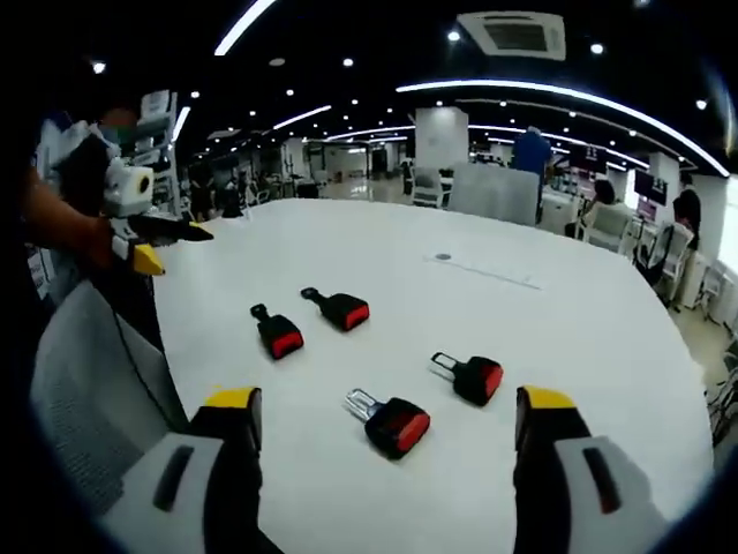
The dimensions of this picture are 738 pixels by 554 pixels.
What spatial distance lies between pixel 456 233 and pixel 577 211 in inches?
100.95

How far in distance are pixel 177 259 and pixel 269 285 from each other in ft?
1.968

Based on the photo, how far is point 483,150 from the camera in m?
5.297

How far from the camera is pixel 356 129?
5651mm

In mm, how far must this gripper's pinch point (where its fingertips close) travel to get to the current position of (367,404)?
135

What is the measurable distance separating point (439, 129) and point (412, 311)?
19.110 ft

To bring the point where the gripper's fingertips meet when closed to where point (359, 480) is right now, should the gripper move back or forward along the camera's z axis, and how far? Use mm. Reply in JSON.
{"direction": "forward", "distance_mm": 35}

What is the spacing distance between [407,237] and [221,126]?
21.068 feet

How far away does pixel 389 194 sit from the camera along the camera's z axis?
17.042ft

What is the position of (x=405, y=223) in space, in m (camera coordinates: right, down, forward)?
(0.103, -0.227, 0.920)

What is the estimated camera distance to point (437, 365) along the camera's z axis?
11.34 inches

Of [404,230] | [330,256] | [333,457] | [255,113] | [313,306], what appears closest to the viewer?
[333,457]

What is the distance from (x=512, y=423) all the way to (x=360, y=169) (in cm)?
658.3

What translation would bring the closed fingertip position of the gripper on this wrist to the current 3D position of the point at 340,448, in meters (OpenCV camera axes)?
(-0.040, 0.097, 0.065)

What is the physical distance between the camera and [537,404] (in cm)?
7.8

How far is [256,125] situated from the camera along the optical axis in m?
4.799

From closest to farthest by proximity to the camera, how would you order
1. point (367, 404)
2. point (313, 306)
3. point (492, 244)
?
point (367, 404) < point (313, 306) < point (492, 244)

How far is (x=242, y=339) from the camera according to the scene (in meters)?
0.331

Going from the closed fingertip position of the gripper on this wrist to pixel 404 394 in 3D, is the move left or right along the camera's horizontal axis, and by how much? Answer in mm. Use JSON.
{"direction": "right", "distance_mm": 25}

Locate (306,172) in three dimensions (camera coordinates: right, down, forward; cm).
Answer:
(-193.9, -291.9, 582.8)

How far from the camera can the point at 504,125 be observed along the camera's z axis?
4713 mm

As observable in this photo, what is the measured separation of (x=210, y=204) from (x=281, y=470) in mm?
5033

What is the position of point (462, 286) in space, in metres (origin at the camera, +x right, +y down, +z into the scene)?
(0.168, 0.010, 0.464)

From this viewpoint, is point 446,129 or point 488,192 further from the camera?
point 446,129

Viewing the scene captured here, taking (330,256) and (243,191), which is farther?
(243,191)

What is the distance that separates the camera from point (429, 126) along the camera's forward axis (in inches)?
188.73

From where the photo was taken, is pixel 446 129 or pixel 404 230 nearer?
pixel 404 230
